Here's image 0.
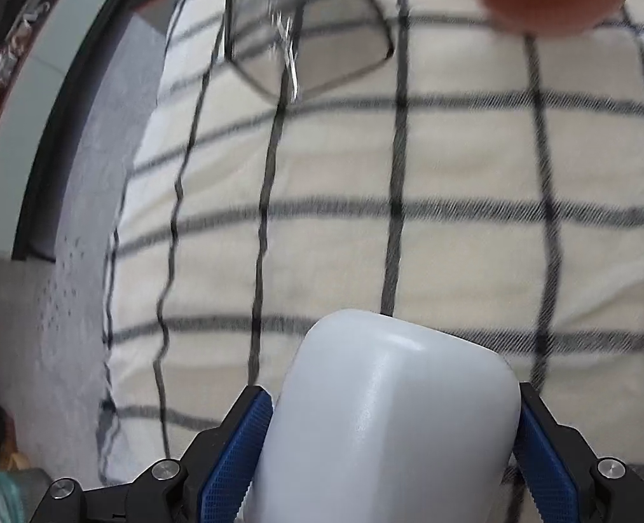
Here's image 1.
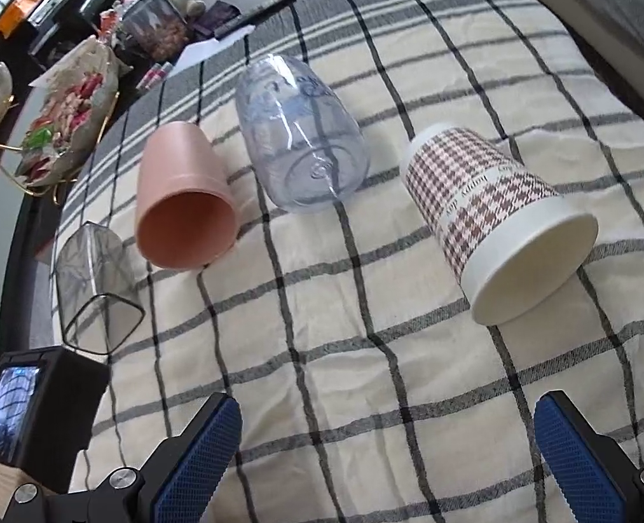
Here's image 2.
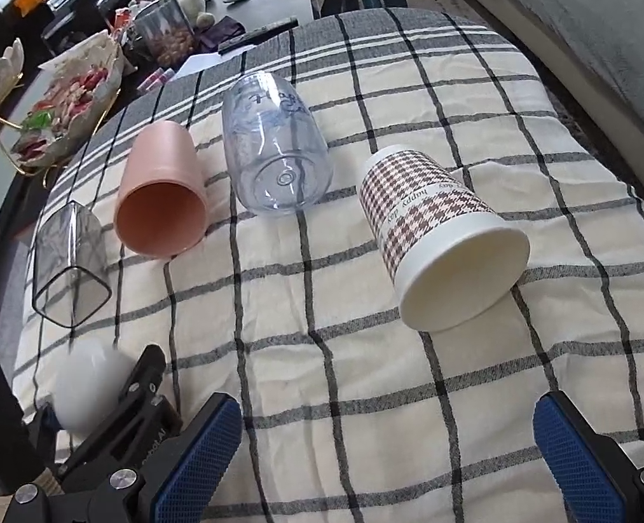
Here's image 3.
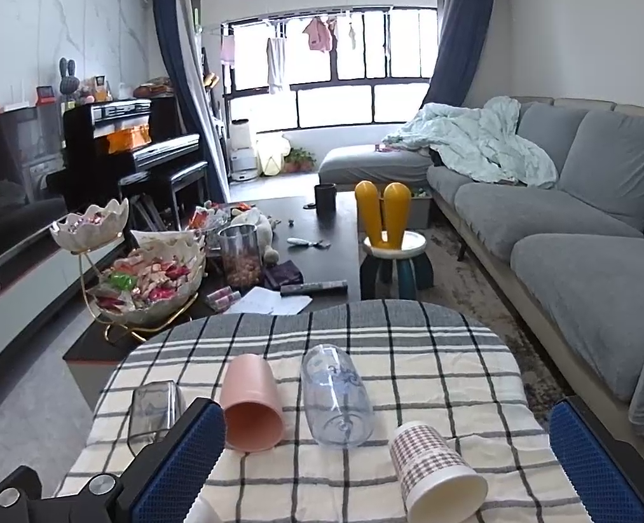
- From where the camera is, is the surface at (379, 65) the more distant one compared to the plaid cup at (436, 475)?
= yes
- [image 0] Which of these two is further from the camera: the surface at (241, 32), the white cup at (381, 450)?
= surface at (241, 32)
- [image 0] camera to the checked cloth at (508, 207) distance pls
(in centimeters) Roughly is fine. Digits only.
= 13
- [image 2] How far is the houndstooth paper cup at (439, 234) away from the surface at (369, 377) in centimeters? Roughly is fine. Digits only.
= 9
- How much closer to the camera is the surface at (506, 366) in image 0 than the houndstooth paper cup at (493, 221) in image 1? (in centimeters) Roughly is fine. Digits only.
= 6
